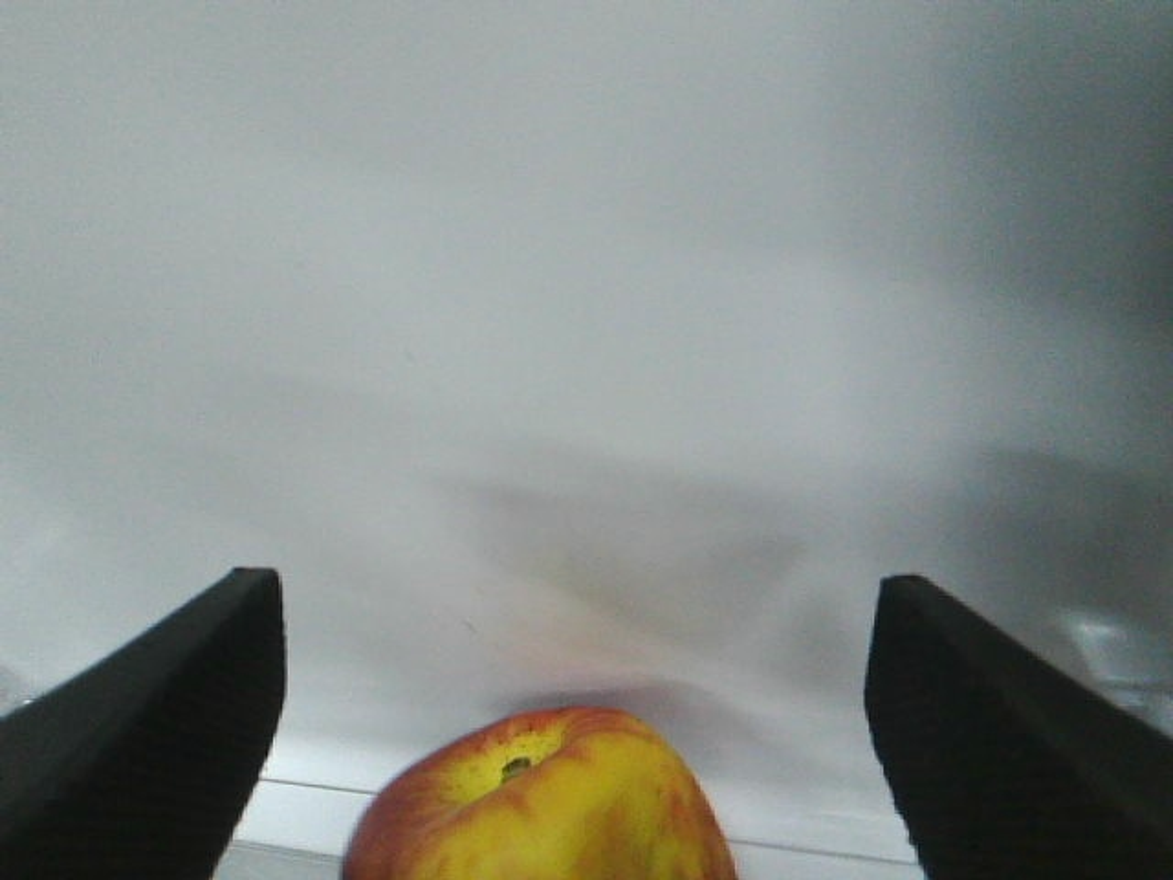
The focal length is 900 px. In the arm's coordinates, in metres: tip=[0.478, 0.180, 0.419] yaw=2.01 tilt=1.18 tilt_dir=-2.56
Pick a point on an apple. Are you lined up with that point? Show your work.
Apple: pixel (572, 792)
Where the gripper would land if lowered straight down: (698, 843)
Error right in the picture ≈ -0.018 m
Error up in the picture ≈ 0.004 m
Picture right, in the arm's axes = (cos(yaw), sin(yaw)) = (cos(2.01), sin(2.01)) = (-0.425, 0.905)
Picture up, in the arm's axes = (-sin(yaw), cos(yaw)) = (-0.905, -0.425)
Move = error right * picture right + error up * picture up = -0.018 * (-0.425, 0.905) + 0.004 * (-0.905, -0.425) = (0.004, -0.018) m
New position = tip + move = (0.478, 0.180) + (0.004, -0.018) = (0.482, 0.162) m
Length of the move = sqrt(0.004^2 + (-0.018)^2) = 0.018 m
Lined up (within 0.02 m)? 0.018 < 0.02, so yes
